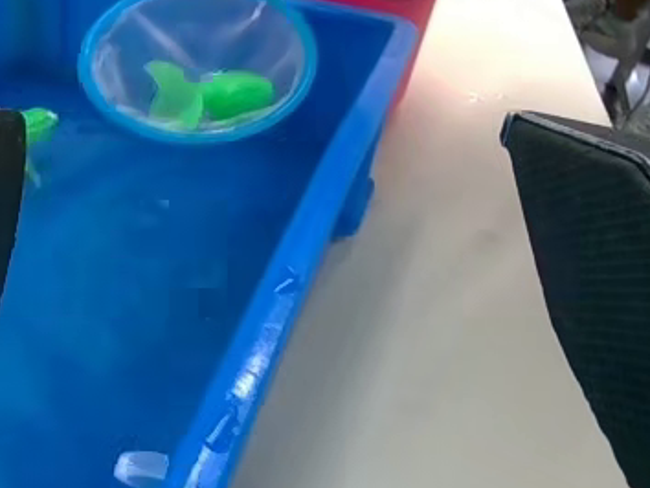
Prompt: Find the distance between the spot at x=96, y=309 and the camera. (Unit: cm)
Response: 23.3 cm

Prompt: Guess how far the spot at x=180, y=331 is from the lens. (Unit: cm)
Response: 23.4 cm

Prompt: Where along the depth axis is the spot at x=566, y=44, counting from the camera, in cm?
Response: 49.2 cm

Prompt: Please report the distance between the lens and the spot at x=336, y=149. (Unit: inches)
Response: 8.1 in

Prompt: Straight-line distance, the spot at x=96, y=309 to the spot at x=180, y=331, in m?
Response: 0.029 m

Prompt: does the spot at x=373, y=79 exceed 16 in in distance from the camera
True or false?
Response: False

